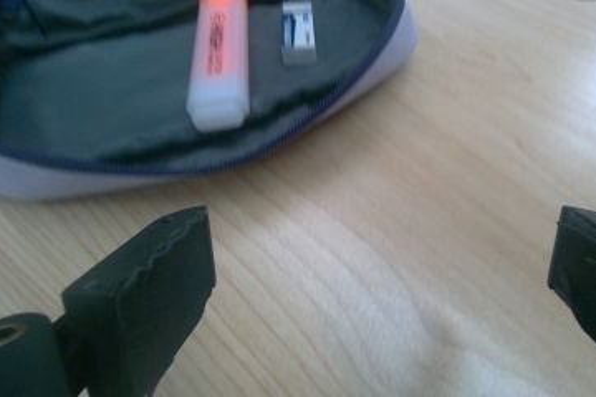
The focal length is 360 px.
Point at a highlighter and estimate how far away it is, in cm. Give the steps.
Location: (219, 86)
Edge pixels: (192, 66), (247, 66)
Apparent span = 247 - 192 = 55 px
Actual span ~ 2.4 cm
Distance from the camera = focal length * actual span / apparent span = 360 * 2.4 / 55 = 15.7 cm
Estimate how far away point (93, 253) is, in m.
0.141
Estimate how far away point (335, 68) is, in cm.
18.4
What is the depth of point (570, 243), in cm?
7.9
